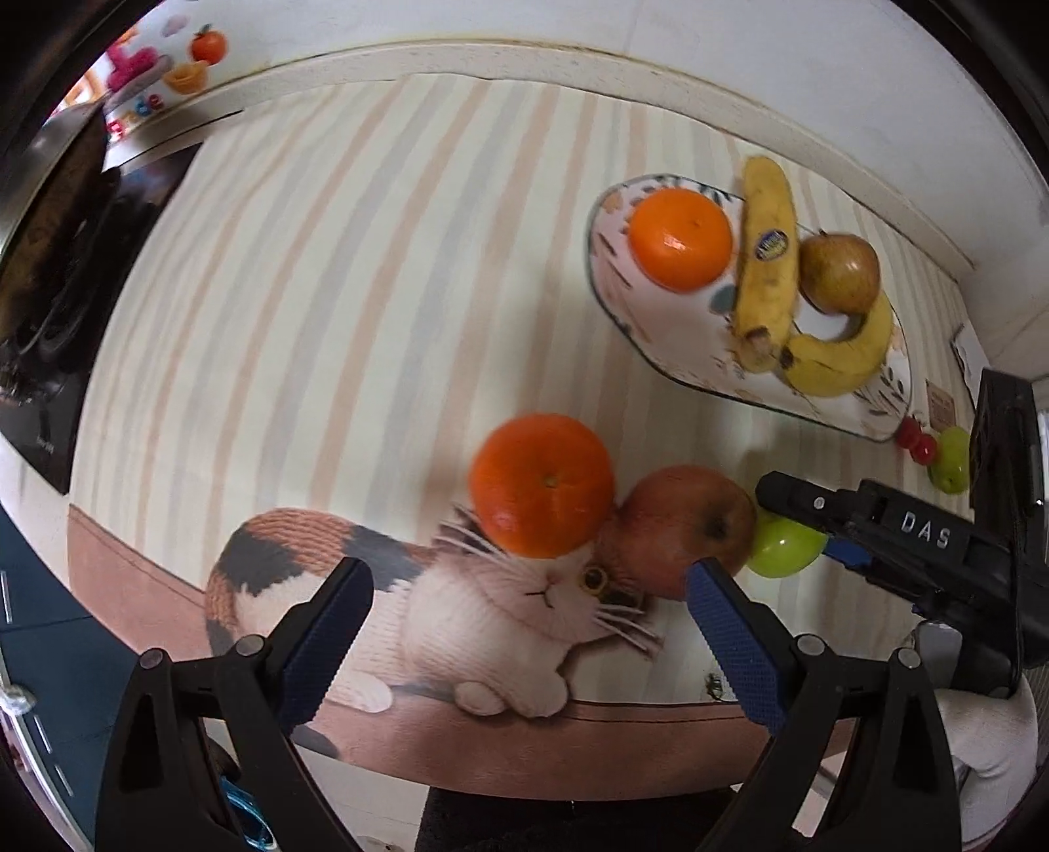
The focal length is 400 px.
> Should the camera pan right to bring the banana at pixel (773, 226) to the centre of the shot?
yes
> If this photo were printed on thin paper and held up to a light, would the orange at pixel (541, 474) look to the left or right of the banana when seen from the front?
left
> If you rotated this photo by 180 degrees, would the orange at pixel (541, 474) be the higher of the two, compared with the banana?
yes
